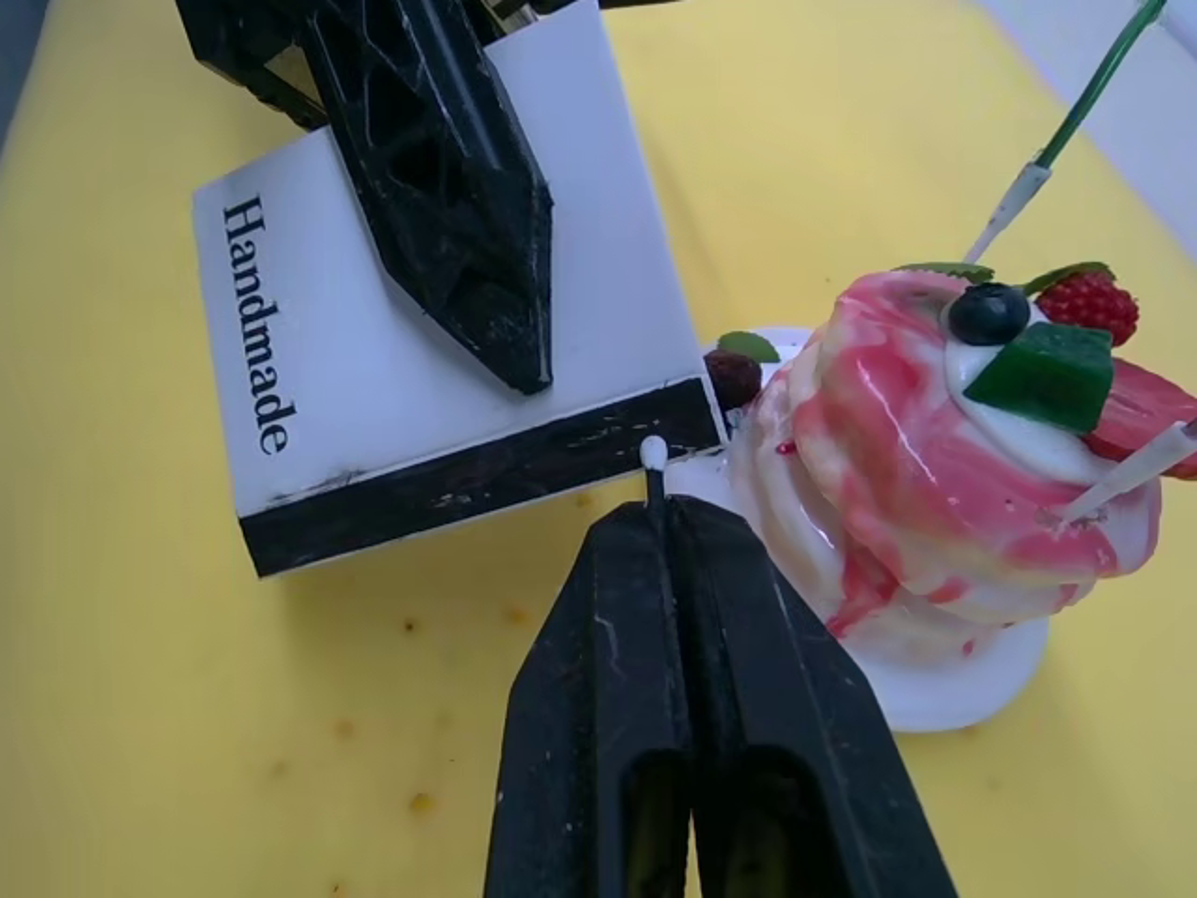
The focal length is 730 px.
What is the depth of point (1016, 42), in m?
0.50
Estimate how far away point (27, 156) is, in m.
0.19
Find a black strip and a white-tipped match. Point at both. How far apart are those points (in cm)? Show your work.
Black strip: at (588, 448), depth ≈ 11.3 cm
White-tipped match: at (655, 453), depth ≈ 10.7 cm
Difference in the image plane ≈ 1.0 cm
Depth difference = 11.3 - 10.7 = 0.6 cm
Straight-line distance = √(difference in the image plane² + depth difference²) = √(1.0² + 0.6²) = 1.2 cm
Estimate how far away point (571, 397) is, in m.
0.11
